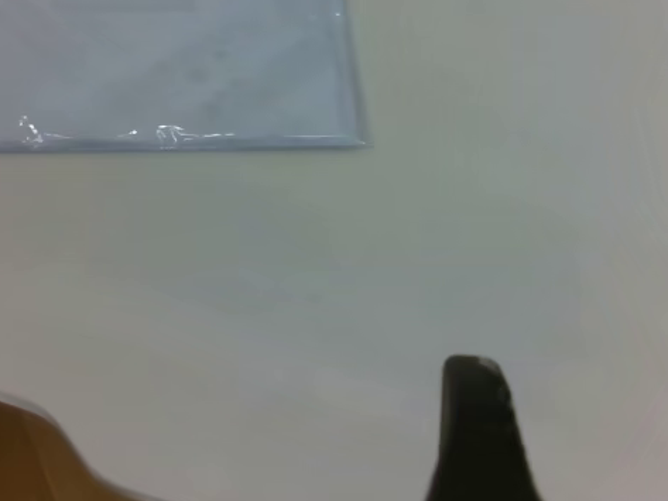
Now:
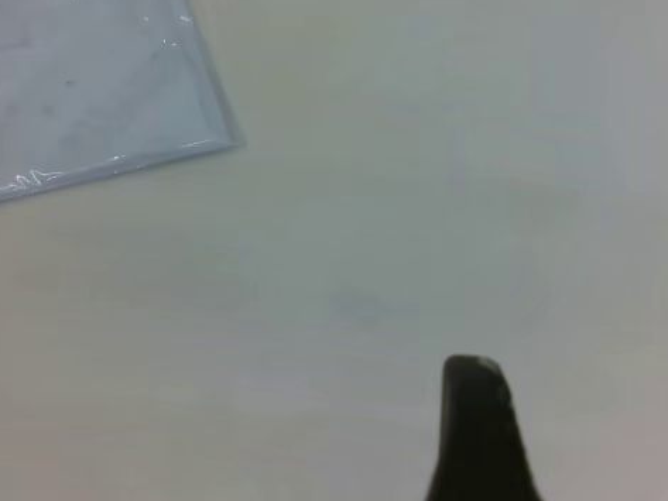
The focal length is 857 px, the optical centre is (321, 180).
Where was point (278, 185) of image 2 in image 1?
[398, 195]
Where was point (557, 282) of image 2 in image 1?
[655, 357]
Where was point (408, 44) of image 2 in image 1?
[553, 88]
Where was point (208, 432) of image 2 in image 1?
[284, 414]
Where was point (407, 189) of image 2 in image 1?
[522, 229]
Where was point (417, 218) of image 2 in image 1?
[527, 259]
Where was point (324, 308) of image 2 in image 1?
[418, 324]
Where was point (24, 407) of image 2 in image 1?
[120, 345]
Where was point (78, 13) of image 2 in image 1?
out of view
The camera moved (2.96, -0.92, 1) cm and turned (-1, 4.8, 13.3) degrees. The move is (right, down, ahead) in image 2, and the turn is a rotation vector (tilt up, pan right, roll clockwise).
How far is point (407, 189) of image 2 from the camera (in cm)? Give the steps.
Match in image 1: (522, 229)
Lens distortion: small
Corrected for the turn = (522, 229) rotated by (1, -4.8, -13.3) degrees = (452, 175)
Parallax in x = 452 - 407 = 45 px
Pixels from centre = 452 - 321 = 131 px
Depth = (focal length * move right - pixels from centre * move ahead) / parallax = (857 * 2.96 - 131 * 1) / 45 = (2536.72 - 131) / 45 = 2405.72 / 45 = 53.5 cm
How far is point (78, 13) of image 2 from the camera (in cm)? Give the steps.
Match in image 1: out of view, so can't triangulate
Depth by eye ≈ 60.0 cm
